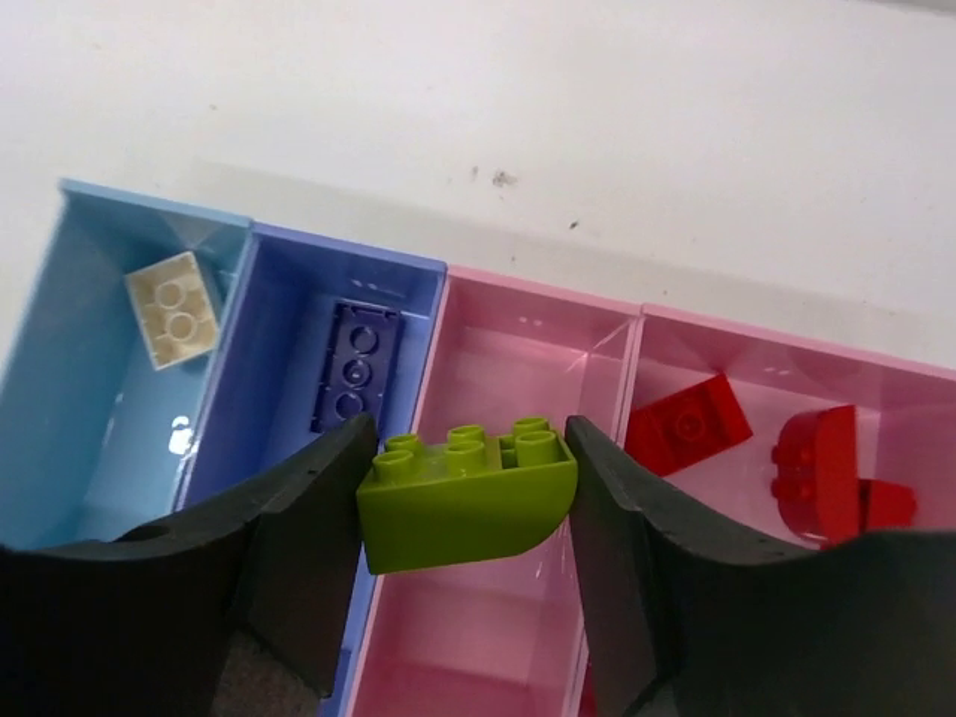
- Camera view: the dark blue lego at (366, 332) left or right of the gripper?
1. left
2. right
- 1
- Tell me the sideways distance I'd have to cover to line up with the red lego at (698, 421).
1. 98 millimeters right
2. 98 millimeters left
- 1
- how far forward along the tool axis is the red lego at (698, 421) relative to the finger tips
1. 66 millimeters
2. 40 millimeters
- 1
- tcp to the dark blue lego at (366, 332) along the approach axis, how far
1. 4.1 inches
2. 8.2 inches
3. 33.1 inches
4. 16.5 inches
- 1
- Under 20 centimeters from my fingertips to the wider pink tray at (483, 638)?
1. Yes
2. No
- 1
